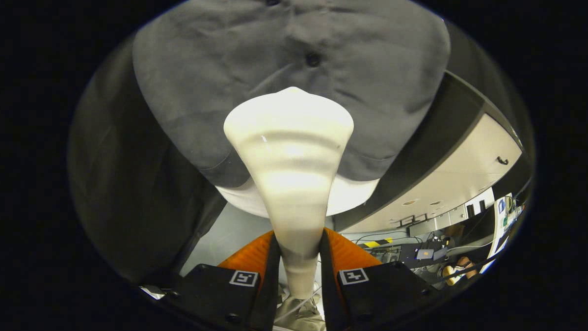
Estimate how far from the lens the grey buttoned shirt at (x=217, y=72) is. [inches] Close to 5.6 in.
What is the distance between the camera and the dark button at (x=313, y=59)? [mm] Maybe 134 mm.
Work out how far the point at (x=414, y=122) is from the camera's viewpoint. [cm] About 17.9 cm from the camera.
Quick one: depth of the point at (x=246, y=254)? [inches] Roughly 3.6 in from the viewpoint.
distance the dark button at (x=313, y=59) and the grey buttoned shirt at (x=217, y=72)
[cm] Looks like 11.2 cm.
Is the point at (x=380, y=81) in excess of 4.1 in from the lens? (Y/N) Y
